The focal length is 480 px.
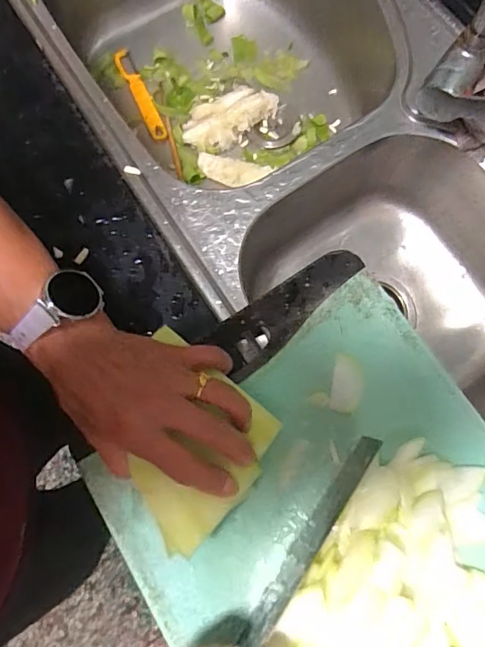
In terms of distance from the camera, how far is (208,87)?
70.6 centimetres

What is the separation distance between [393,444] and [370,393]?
0.043m

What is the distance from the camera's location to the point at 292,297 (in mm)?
434

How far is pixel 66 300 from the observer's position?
0.343 m

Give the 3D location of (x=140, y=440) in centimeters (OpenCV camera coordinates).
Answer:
(-6.8, 7.5, 34.7)

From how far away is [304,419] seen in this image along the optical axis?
0.420m

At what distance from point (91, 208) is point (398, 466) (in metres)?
0.357

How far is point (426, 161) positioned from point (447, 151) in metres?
0.041

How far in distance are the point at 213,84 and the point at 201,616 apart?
663mm

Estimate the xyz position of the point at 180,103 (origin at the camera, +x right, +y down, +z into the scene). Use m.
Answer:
(-0.095, -0.341, 0.699)

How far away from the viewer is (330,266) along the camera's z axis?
433 mm

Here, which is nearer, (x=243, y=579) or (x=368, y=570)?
(x=368, y=570)

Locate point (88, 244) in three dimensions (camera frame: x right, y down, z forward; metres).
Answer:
(-0.148, -0.080, 0.463)

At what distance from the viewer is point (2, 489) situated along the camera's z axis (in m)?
0.440

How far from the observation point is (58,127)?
1.566ft

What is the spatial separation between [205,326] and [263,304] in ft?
0.188

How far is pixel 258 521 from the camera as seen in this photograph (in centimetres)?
40.8

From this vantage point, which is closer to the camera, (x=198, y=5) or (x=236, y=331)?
(x=236, y=331)

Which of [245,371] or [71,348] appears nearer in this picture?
[71,348]

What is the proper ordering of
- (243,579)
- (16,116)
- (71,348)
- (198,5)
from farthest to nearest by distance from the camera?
(198,5)
(16,116)
(243,579)
(71,348)

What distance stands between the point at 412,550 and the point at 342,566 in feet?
0.189

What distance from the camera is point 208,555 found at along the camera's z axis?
0.407 m

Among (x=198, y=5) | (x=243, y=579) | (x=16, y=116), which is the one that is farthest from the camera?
(x=198, y=5)
